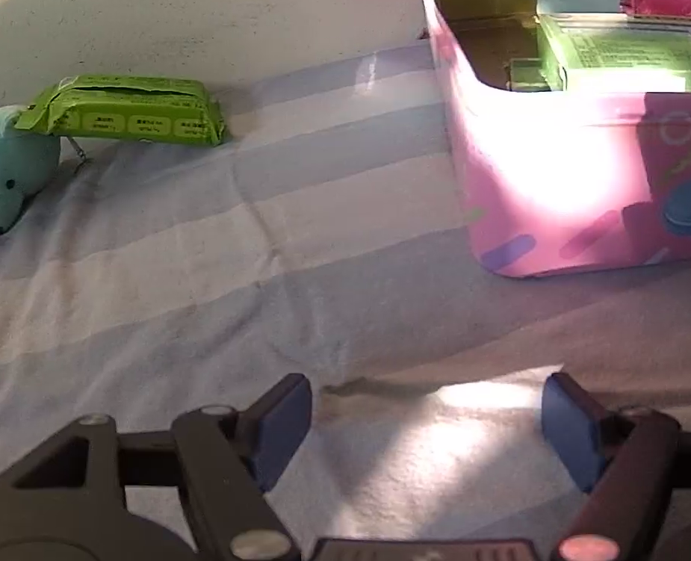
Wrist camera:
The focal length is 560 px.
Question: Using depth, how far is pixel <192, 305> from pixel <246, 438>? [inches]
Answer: 4.8 inches

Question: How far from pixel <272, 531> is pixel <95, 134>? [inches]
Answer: 11.2 inches

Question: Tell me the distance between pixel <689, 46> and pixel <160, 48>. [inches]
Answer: 13.4 inches

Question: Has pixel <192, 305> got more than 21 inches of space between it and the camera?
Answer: no

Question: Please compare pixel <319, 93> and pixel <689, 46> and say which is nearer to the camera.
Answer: pixel <689, 46>

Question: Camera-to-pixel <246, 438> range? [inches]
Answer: 4.1 inches

